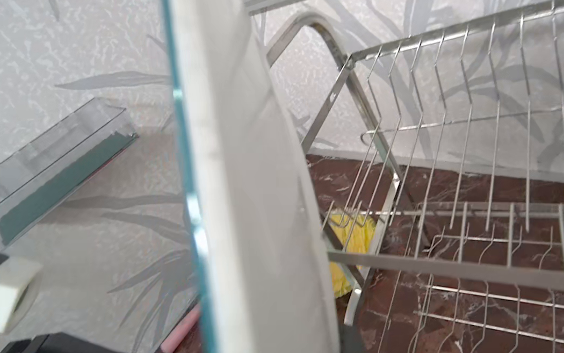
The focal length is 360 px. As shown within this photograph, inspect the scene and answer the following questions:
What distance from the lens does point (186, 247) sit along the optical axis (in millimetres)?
867

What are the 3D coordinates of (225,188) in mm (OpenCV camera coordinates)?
(-9, 2, 62)

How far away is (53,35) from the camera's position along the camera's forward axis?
0.646 m

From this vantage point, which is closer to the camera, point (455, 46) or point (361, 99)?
point (361, 99)

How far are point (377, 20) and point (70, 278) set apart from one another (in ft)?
2.306

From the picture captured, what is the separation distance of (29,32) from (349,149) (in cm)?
66.0

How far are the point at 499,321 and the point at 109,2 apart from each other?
80.5 cm

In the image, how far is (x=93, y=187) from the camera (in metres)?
0.728

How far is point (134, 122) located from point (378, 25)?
0.507m

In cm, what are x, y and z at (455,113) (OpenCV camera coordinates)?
(31.0, -10.5, 61.6)

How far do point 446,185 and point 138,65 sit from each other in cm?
63.8

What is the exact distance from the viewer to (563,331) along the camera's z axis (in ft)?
1.361

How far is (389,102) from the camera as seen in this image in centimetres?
69.8

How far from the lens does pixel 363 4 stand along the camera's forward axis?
575 mm

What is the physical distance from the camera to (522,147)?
0.572 m

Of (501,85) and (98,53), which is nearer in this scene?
(501,85)

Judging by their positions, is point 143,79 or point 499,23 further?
point 143,79

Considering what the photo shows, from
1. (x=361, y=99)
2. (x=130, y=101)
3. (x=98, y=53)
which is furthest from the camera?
(x=130, y=101)

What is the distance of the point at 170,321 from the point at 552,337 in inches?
28.63

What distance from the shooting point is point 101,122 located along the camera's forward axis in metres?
0.702

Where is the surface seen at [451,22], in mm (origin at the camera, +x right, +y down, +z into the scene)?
(254, -216, 503)

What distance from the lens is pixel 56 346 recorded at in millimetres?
289

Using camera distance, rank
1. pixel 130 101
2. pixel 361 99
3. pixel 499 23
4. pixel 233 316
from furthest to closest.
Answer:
1. pixel 130 101
2. pixel 361 99
3. pixel 499 23
4. pixel 233 316
